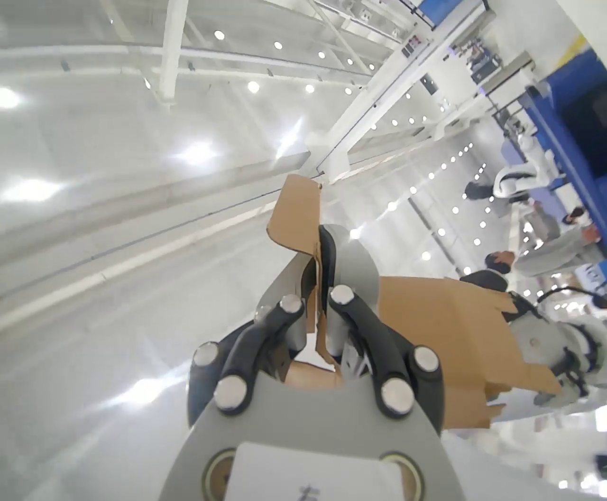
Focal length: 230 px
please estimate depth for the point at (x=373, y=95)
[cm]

about 453.1 cm

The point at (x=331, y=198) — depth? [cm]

about 535.4 cm

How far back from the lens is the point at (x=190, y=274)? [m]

about 3.697 m

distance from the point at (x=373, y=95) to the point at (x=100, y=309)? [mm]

about 5981 mm

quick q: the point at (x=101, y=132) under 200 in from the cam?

yes

